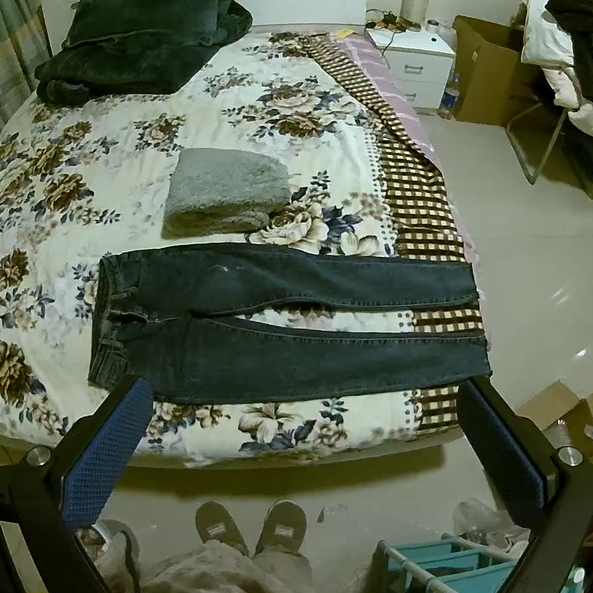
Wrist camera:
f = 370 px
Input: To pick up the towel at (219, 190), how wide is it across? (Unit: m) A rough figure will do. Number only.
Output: 0.29
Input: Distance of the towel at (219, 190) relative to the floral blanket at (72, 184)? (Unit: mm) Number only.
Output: 547
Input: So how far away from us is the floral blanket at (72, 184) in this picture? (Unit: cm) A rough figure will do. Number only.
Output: 94
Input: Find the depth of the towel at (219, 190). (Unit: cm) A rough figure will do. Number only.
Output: 82
